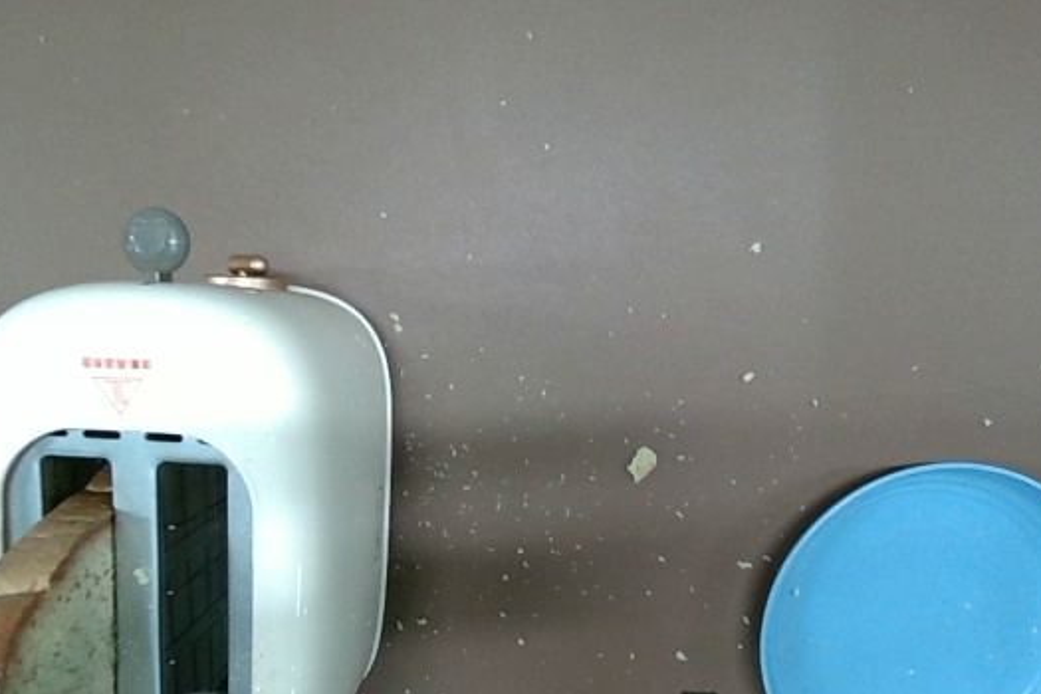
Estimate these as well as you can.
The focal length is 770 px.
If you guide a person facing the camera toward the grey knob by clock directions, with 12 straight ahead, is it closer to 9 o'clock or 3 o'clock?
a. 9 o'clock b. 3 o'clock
b
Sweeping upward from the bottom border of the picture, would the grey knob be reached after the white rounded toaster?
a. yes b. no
a
